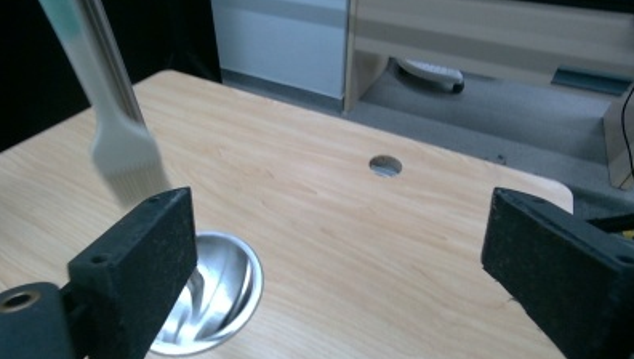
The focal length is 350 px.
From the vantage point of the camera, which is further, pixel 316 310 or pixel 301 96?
pixel 301 96

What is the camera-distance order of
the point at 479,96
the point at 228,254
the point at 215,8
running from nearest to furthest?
the point at 228,254 < the point at 215,8 < the point at 479,96

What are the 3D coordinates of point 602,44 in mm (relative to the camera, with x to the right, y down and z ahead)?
(926, -439, 1142)

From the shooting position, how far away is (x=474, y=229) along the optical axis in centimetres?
43.8

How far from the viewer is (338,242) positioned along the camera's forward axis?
0.42 metres

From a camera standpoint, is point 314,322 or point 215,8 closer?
point 314,322

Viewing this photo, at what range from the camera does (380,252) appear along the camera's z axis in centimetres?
41.1

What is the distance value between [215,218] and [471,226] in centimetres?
32.6

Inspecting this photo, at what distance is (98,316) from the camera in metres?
0.06

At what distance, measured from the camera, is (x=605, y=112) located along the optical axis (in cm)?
174.7

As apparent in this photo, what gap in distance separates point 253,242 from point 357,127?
28.9 cm

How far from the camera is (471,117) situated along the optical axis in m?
1.72

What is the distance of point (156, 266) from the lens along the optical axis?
74 mm

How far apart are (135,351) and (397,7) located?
152.0 centimetres

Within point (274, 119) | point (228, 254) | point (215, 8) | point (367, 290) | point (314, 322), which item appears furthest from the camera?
point (215, 8)

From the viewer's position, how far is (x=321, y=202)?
0.47 metres

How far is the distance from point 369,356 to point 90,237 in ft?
1.16

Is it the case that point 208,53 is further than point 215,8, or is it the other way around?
point 215,8

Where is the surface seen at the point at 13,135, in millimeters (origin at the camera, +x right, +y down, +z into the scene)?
(-1214, -176, 1357)

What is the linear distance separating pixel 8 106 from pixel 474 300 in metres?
1.70

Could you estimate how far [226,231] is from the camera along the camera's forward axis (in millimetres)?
431

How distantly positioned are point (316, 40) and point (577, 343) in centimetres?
167.2

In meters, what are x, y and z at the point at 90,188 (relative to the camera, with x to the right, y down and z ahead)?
(-0.322, 0.013, 0.485)
